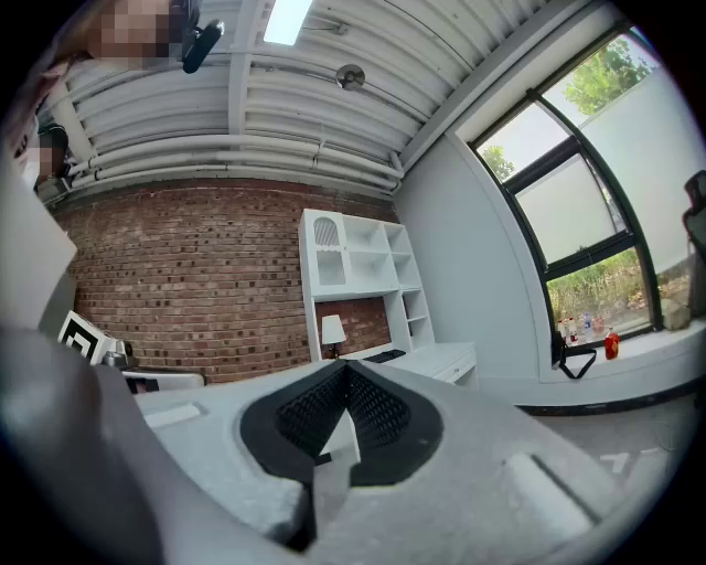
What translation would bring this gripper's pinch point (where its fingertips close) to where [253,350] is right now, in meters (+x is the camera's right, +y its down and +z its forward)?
(-0.651, 0.429, 0.901)

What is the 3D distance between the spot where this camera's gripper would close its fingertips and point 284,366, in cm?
119.2

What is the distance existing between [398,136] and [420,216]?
3.245 feet

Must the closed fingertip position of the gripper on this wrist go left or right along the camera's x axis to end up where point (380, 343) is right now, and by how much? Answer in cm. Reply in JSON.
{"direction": "right", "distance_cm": 28.5}

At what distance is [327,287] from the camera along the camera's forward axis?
1033 millimetres

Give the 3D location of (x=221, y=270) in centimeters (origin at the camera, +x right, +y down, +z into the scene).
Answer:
(-94.5, -7.1, 105.9)

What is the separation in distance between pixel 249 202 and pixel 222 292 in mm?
841

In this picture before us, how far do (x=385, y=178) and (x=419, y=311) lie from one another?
152.7 cm

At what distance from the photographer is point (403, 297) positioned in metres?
1.569

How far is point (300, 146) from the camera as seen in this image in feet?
3.838

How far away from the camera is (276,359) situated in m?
1.054

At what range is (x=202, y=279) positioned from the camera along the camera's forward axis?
3.222ft

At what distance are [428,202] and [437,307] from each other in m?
1.090

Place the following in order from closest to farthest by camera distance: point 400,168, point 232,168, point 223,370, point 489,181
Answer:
point 223,370 → point 489,181 → point 232,168 → point 400,168

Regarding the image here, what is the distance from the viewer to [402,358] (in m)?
1.100

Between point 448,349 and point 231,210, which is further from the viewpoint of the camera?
point 231,210

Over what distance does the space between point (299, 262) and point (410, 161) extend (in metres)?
1.694

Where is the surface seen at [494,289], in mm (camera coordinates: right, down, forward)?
(1129, 71, 1046)

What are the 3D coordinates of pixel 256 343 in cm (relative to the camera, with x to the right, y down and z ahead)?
(-64.0, 43.9, 103.1)

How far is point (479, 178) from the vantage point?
1.074 m

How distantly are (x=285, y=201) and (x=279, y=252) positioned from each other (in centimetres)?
54.9

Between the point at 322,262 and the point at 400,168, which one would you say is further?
the point at 400,168

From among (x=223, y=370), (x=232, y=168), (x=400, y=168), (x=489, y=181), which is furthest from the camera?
(x=400, y=168)

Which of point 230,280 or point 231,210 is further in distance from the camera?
point 231,210

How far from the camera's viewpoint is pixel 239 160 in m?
1.138

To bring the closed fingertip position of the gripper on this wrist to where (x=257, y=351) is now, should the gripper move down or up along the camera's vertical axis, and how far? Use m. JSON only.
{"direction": "down", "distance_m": 0.438}

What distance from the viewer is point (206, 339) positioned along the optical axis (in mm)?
893
